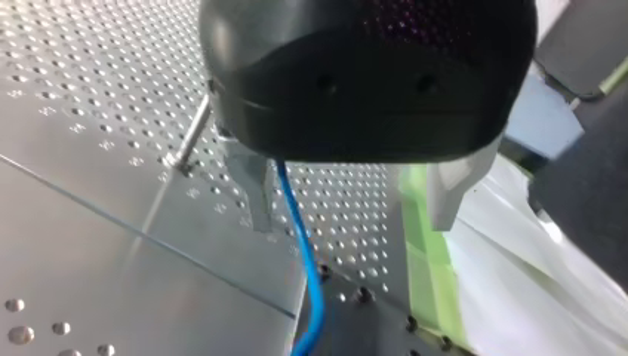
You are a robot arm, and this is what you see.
The estimated depth of the surface at (19, 341) from the camera is 17.1 centimeters.
Seen from the camera, the thin upright metal post located at (194, 134) lies at a depth of 29.9 centimeters.
The surface at (54, 80) lies at roughly 30.4 centimeters from the camera.
Ranking the surface at (385, 282) and the surface at (184, 303) by depth, the farther comes out as the surface at (385, 282).
A straight line from the surface at (54, 80) to the thin upright metal post located at (194, 134) would be 10.3 centimeters long.
